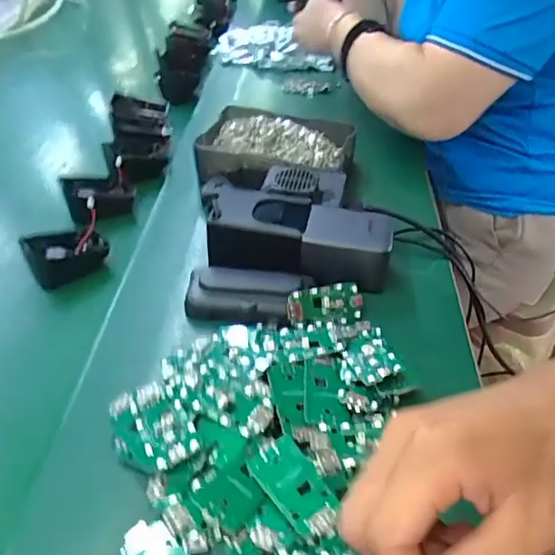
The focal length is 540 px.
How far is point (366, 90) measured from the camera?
0.641 m

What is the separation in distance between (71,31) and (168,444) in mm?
1059

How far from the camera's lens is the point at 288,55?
893mm

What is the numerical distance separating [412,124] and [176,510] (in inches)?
19.69

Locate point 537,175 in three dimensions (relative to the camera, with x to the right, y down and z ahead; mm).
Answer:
(333, -129, 675)

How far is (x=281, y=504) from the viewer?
310 mm

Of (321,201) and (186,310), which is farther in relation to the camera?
(321,201)

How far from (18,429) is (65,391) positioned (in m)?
0.101

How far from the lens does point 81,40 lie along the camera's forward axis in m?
1.164

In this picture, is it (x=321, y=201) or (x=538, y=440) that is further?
(x=321, y=201)

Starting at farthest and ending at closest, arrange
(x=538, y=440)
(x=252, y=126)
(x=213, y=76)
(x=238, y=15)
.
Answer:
(x=238, y=15) > (x=213, y=76) > (x=252, y=126) > (x=538, y=440)

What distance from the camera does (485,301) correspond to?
0.771 meters

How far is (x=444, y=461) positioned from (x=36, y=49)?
1.080 m

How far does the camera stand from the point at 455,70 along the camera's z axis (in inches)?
23.60

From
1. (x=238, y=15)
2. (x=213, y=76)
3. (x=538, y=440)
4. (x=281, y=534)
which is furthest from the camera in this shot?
(x=238, y=15)

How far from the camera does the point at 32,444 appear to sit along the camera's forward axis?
0.964 metres

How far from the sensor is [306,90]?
32.37 inches

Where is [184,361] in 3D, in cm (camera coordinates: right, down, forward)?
(-6.8, 6.4, 41.2)

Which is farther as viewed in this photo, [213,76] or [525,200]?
[213,76]

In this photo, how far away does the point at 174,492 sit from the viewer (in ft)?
1.067

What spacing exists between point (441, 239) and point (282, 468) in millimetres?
314

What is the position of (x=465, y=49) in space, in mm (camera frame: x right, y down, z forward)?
(205, -245, 586)

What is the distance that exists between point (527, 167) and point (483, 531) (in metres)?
0.589
